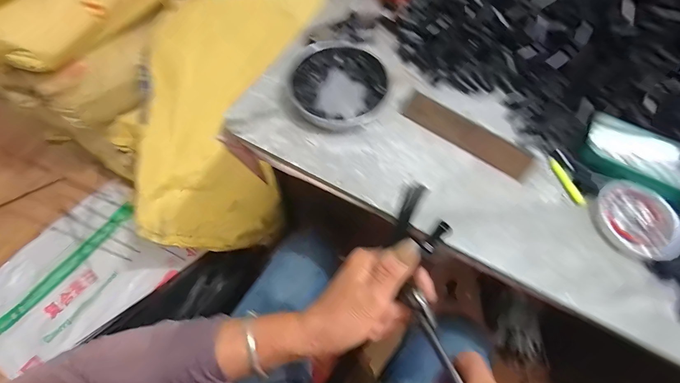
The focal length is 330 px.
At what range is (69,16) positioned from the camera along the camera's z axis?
79.6 centimetres

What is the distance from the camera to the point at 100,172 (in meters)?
1.327

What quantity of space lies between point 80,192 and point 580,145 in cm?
167.2

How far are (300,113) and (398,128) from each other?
135 mm

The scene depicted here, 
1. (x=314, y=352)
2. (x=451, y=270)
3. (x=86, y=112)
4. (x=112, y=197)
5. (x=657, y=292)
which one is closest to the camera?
(x=314, y=352)

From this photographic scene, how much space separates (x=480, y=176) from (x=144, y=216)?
848 mm

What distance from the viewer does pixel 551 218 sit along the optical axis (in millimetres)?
397

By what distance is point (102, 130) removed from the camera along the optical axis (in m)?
0.978

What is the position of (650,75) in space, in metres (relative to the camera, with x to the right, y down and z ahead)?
(0.455, -0.169, 0.477)

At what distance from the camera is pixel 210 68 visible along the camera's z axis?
864mm

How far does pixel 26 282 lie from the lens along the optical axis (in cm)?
113.3

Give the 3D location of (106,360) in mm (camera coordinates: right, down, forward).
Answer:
(-199, 144, 279)

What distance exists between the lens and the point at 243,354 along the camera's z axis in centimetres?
27.7

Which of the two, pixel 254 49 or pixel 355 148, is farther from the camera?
pixel 254 49

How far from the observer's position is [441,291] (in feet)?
3.712

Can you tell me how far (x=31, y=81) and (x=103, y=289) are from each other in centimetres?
68.2

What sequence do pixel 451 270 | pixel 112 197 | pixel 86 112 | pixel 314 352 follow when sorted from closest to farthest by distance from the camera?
pixel 314 352, pixel 86 112, pixel 451 270, pixel 112 197

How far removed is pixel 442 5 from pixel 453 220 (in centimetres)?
37.2

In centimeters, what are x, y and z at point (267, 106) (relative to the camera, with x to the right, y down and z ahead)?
(-10.0, -11.8, 45.2)

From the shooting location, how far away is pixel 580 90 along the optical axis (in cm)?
46.4

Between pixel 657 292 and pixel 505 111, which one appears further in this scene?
pixel 505 111

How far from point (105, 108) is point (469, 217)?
3.425 ft

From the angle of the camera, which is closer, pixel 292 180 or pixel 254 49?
pixel 254 49
